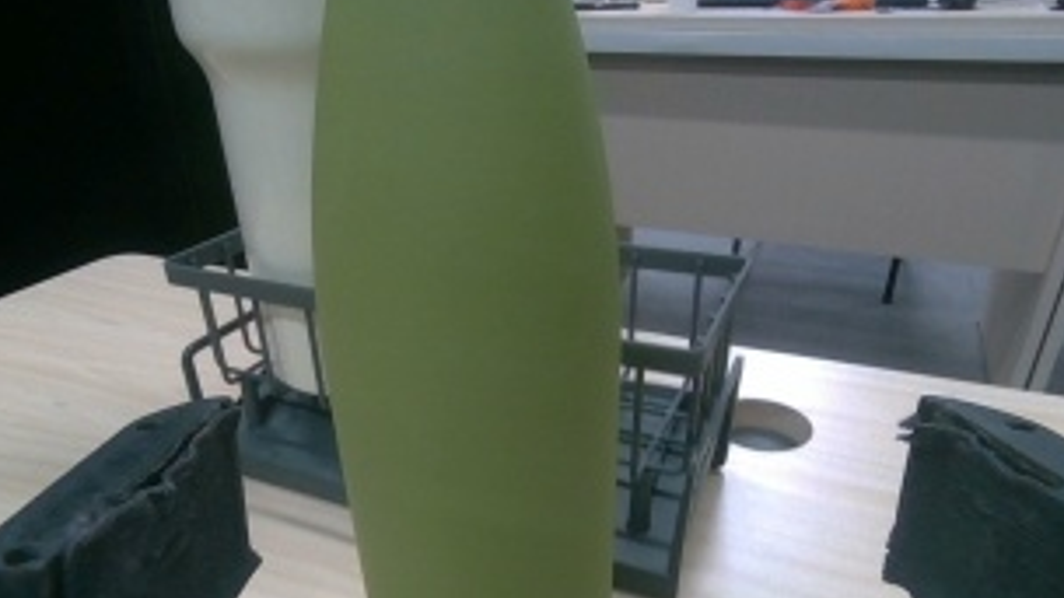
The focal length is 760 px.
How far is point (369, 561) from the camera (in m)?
0.20
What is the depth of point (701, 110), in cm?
144.4
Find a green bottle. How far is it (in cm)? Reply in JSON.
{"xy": [463, 229], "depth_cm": 13.8}
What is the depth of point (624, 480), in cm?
30.8
